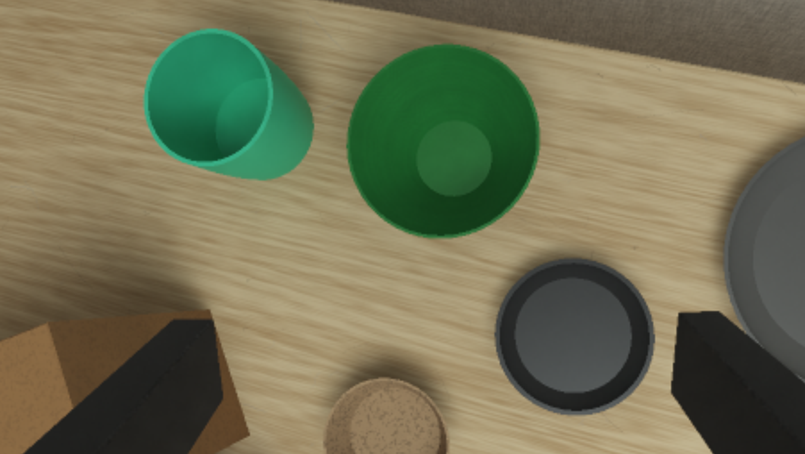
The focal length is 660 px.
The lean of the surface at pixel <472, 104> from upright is 30 degrees.
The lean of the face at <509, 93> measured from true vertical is 28 degrees.
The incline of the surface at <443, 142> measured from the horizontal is 0 degrees.
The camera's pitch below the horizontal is 77 degrees.
